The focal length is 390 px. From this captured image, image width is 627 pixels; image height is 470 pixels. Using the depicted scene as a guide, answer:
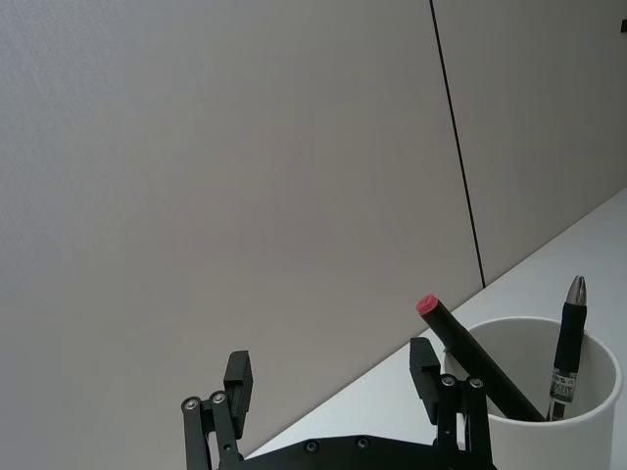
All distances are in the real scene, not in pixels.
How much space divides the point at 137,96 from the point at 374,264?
26.4 cm

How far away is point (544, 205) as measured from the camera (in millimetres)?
544

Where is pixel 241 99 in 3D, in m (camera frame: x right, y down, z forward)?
(-0.060, -0.105, 0.312)

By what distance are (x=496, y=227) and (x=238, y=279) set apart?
34.5cm

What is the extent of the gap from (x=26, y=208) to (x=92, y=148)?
2.22 inches

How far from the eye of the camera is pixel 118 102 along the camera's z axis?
268 millimetres

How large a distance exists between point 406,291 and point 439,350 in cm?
7.3

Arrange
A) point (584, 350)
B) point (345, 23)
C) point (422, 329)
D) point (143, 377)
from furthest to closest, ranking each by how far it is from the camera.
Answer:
point (422, 329), point (345, 23), point (143, 377), point (584, 350)

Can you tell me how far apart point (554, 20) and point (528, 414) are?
1.671 feet

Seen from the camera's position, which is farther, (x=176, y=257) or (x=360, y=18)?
(x=360, y=18)

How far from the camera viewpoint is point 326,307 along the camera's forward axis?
380 millimetres

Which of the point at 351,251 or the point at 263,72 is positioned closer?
the point at 263,72

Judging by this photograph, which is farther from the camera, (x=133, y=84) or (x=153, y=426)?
(x=153, y=426)

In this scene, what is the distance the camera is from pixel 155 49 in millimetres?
276

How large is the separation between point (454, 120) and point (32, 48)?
1.274 feet

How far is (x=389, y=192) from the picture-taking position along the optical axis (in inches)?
15.77

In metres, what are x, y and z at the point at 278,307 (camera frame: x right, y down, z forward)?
(-0.033, 0.072, 0.352)

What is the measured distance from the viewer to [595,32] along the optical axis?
21.87 inches

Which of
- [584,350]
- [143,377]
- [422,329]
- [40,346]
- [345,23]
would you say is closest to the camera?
[584,350]

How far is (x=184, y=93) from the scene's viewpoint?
0.29m

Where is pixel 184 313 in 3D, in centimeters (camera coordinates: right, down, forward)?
(-10.5, 6.8, 31.0)

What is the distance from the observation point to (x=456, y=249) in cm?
46.2

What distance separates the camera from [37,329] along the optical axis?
260 mm
